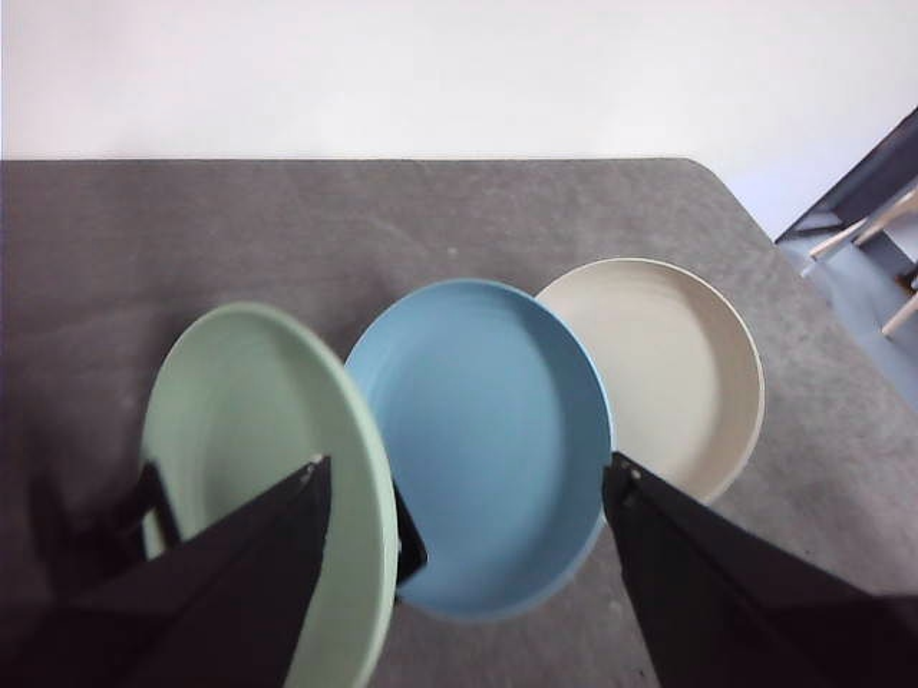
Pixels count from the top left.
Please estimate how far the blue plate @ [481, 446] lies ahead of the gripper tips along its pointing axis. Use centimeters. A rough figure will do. 25 centimeters in the pointing direction.
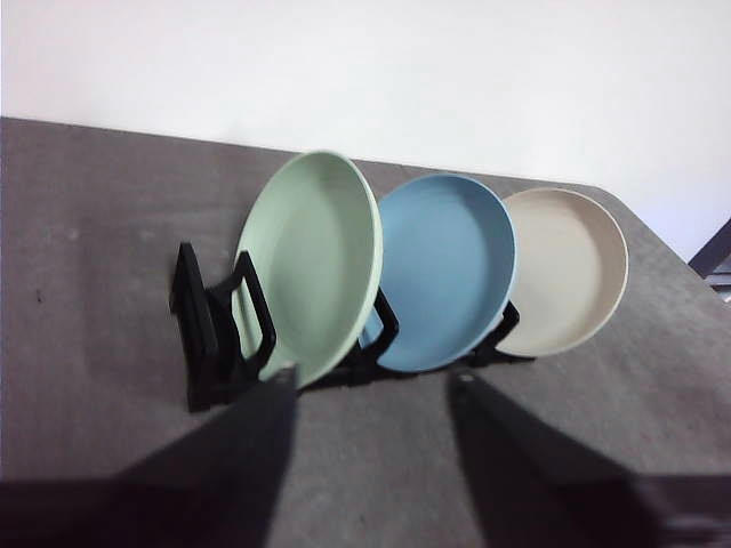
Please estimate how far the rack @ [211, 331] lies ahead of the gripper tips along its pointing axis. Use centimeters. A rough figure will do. 24 centimeters in the pointing direction.
